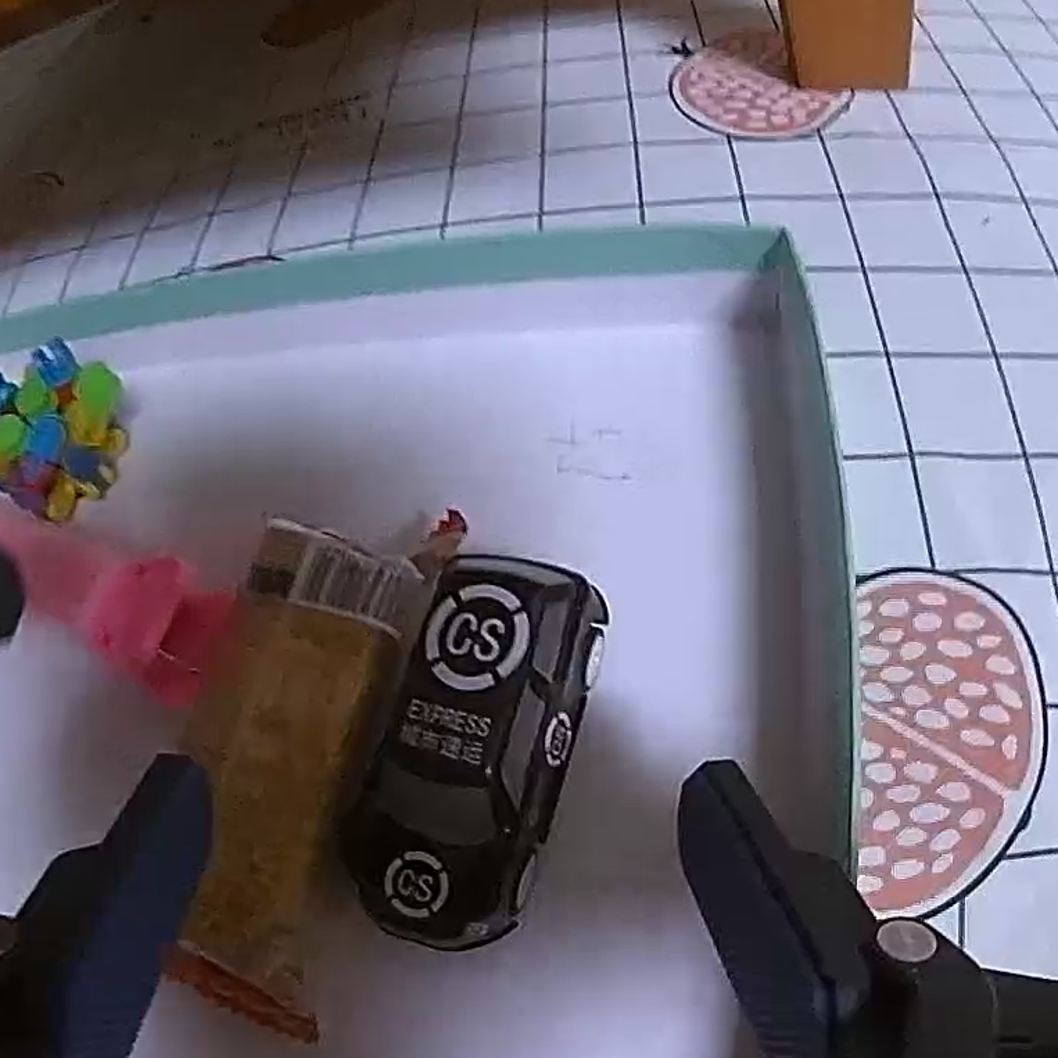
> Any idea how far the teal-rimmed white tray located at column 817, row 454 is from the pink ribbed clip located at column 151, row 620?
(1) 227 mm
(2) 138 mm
(2)
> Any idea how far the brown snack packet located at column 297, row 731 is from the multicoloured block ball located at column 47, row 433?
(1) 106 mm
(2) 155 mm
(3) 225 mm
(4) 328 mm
(1)
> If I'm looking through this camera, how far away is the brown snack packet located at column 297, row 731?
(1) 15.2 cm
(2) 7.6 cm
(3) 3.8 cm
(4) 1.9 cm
(1)
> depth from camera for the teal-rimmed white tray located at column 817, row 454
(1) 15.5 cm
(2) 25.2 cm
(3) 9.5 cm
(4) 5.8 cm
(1)
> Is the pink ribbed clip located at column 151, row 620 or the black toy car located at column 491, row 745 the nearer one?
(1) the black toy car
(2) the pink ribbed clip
(1)
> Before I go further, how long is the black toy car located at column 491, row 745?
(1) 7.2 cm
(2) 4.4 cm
(1)
